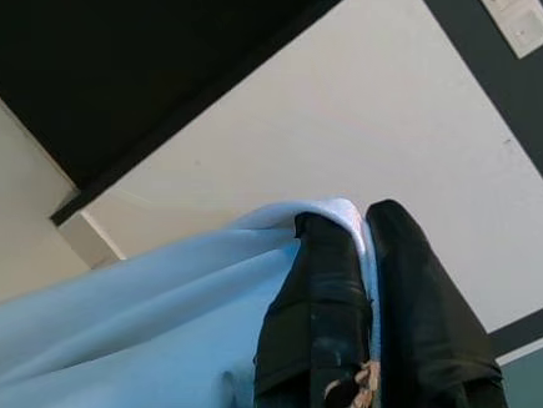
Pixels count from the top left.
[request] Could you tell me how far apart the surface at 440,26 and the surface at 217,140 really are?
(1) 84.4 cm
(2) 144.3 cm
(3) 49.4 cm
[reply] 3
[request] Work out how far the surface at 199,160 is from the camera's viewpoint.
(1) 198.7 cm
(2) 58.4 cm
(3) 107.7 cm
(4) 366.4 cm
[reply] 3
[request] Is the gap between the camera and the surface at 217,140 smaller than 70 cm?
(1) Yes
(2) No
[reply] 2
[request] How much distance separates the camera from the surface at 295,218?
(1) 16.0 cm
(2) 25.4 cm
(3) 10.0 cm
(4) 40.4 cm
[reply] 3
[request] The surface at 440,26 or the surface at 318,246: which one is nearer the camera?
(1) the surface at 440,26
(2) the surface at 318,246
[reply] 2
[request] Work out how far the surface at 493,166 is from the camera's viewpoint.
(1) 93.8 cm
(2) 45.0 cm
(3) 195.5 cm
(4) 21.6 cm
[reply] 1
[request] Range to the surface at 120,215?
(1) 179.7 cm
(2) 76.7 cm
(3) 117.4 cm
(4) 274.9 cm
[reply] 3
